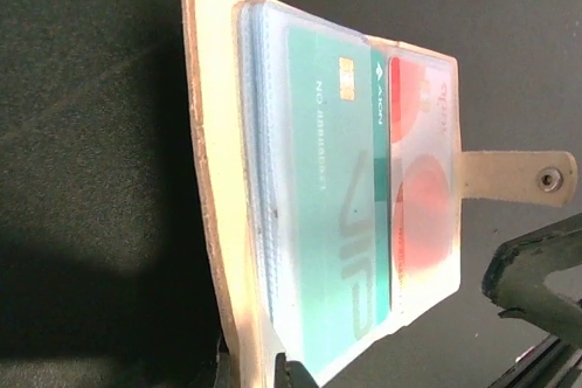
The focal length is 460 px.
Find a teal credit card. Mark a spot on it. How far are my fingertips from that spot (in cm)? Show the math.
Where the fingertips would meet: pixel (253, 384), depth ≈ 9.6 cm
Teal credit card: pixel (338, 76), depth ≈ 11.5 cm
Ahead = object depth - fingertip depth = 11.5 - 9.6 = 1.9 cm
Right of the fingertips ≈ 2.2 cm
Down from the fingertips ≈ -7.1 cm
Straight-line distance = sqrt(ahead^2 + right^2 + down^2) = sqrt(1.9^2 + 2.2^2 + (-7.1)^2) = 7.7 cm
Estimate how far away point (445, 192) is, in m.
0.179
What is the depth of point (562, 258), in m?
0.114
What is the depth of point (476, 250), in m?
0.239
